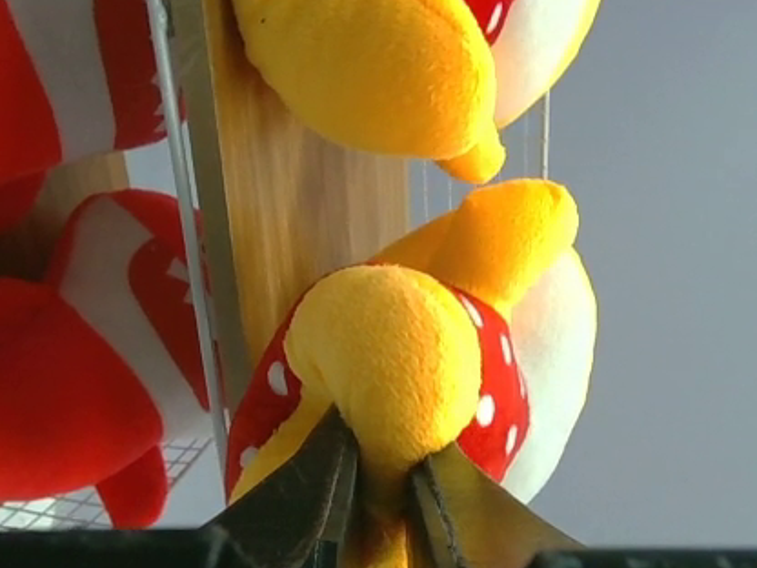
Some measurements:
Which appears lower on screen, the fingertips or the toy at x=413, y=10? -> the fingertips
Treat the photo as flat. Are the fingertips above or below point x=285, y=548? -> above
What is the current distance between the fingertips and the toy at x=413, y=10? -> 8.3 cm
